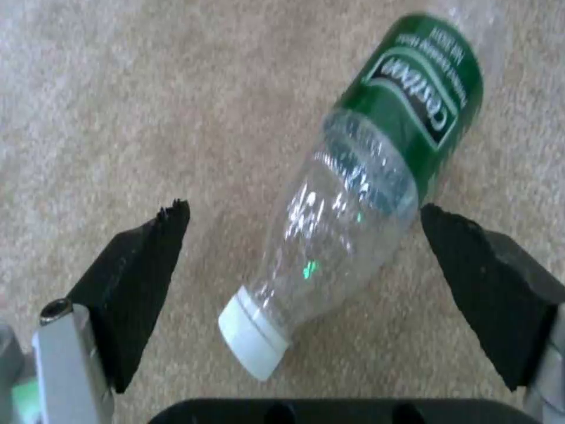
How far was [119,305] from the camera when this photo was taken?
0.075 metres

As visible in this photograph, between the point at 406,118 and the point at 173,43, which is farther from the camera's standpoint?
the point at 173,43

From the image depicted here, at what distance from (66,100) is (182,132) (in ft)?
0.450

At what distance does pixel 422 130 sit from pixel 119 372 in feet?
0.426

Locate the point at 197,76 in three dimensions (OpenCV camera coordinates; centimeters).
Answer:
(-7.3, -8.6, 24.5)

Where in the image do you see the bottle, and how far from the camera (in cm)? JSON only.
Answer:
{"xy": [359, 188], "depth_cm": 12.5}

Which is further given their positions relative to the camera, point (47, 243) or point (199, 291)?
point (47, 243)

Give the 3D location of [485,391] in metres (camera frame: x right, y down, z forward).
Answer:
(0.093, 0.062, 0.131)

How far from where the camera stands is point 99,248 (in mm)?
202

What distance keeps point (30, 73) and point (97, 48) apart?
0.245 ft

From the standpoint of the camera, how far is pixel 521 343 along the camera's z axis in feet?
0.250

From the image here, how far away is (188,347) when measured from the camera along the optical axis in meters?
0.165

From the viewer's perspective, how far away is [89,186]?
0.737 ft

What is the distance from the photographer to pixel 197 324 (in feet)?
0.553

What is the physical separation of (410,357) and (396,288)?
0.027 meters

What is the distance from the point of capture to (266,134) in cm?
20.8

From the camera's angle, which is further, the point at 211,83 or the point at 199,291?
the point at 211,83

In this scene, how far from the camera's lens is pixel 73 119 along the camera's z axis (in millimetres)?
258
